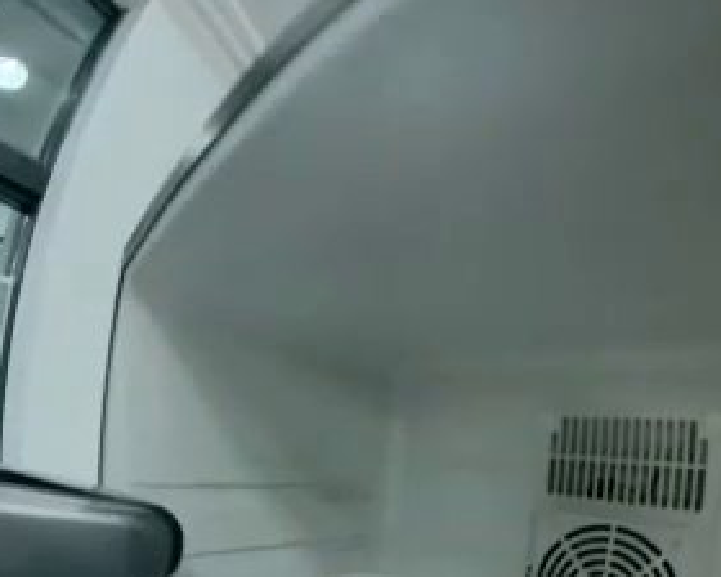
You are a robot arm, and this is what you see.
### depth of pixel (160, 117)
3198 mm from the camera.

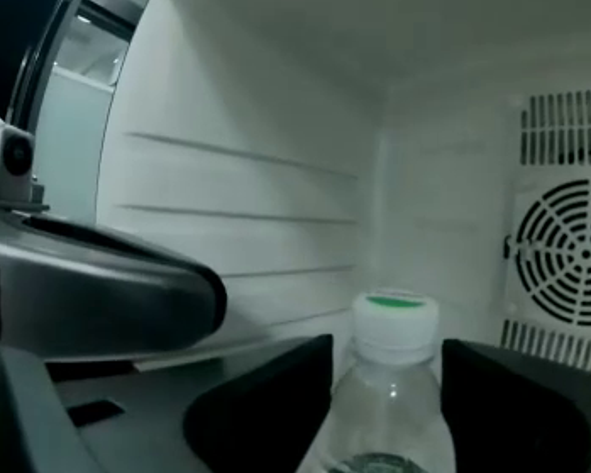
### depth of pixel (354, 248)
226 mm from the camera.

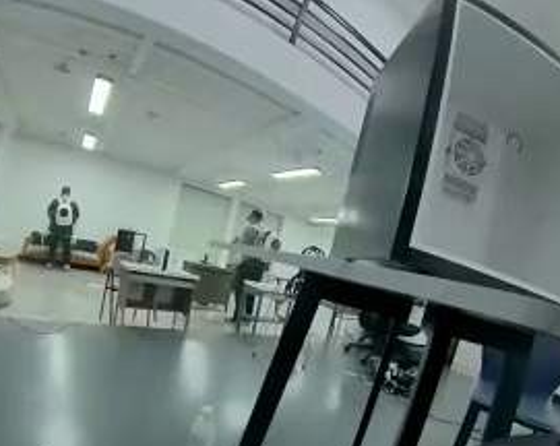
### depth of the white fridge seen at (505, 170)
635 mm from the camera.

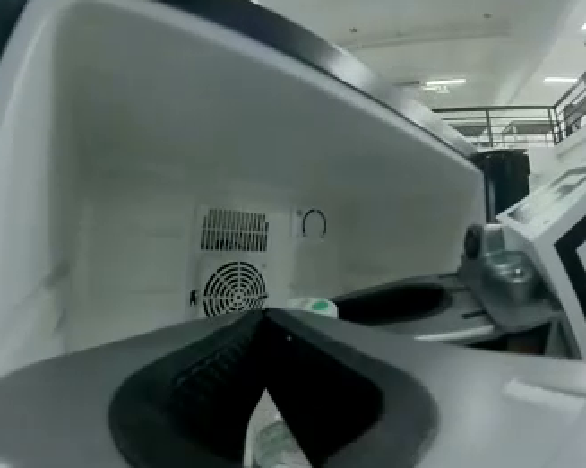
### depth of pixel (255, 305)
333 mm from the camera.

